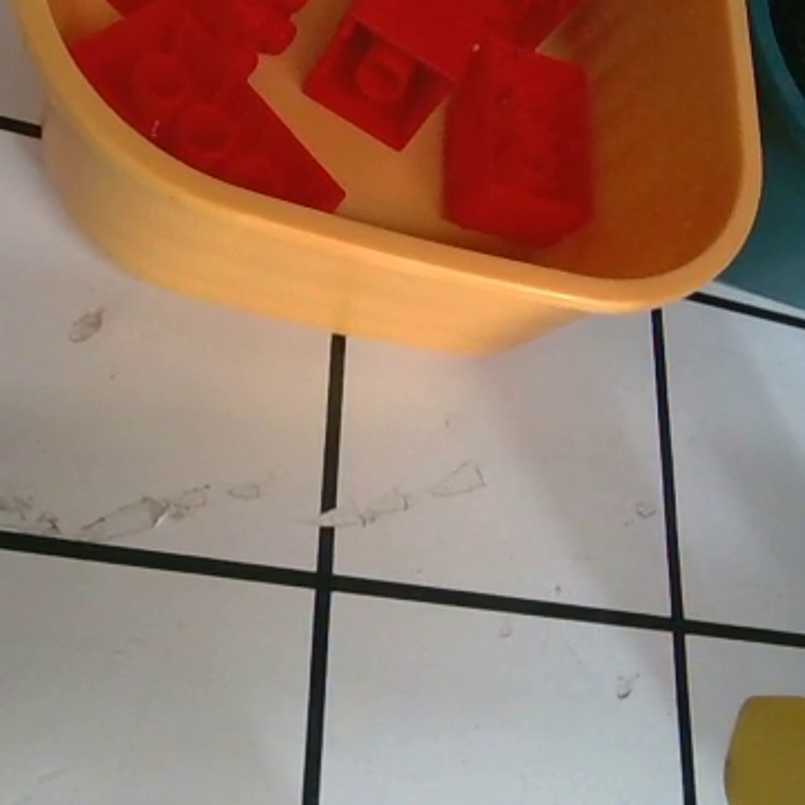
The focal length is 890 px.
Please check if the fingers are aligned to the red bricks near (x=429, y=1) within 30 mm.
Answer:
No.
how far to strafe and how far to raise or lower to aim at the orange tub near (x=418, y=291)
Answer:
26 mm right and 17 mm up, roughly.
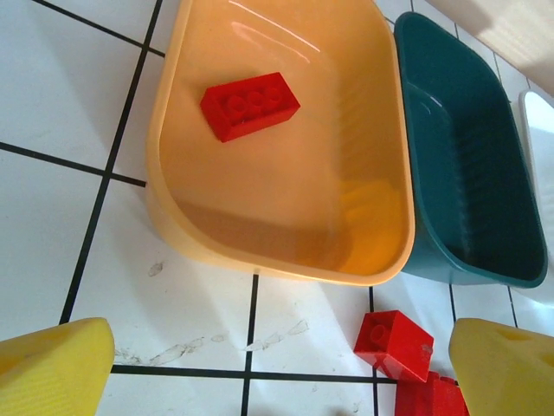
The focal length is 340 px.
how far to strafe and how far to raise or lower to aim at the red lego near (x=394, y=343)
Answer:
75 mm right and 103 mm down, roughly.
